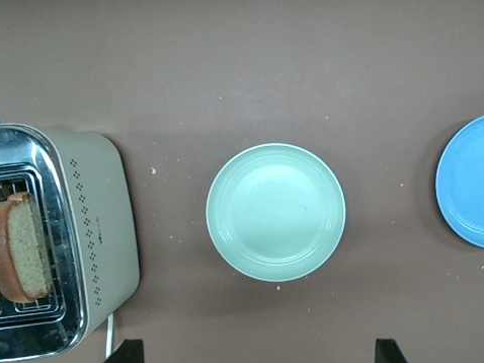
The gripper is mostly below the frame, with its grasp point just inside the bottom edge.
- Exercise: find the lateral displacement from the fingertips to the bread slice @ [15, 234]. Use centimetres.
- 24.7 centimetres to the left
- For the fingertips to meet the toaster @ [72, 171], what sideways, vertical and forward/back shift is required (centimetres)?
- 22.2 centimetres to the left, 6.9 centimetres up, 26.6 centimetres forward
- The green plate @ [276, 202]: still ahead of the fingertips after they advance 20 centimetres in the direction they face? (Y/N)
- Y
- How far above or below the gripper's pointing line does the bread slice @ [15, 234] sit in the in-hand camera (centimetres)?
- 1.0 centimetres up
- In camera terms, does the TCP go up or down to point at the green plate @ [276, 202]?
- up
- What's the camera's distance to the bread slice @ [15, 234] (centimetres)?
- approximately 37.0 centimetres
